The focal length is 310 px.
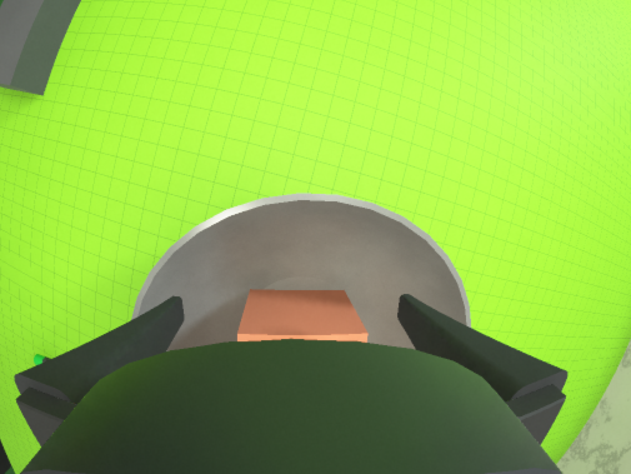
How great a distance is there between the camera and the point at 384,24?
17.6cm

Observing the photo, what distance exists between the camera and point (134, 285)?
191mm

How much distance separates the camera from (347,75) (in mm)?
181

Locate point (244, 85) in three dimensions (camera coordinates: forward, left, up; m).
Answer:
(0.175, 0.044, 0.095)

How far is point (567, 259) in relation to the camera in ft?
0.751

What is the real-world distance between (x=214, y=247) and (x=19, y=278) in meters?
0.203

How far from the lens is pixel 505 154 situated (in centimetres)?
20.2

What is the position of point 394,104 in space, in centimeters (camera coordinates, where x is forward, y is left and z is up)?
(18.7, -5.4, 8.5)

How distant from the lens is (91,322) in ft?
0.632

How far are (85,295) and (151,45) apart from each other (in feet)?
0.628

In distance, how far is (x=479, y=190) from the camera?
20.5 centimetres

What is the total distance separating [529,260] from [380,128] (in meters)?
0.170

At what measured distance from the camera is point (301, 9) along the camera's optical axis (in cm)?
16.9

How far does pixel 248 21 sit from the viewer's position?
0.166m

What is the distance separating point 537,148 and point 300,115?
0.196m

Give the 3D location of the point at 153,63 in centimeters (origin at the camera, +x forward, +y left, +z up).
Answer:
(16.4, 10.7, 11.5)

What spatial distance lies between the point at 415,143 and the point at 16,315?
0.365m
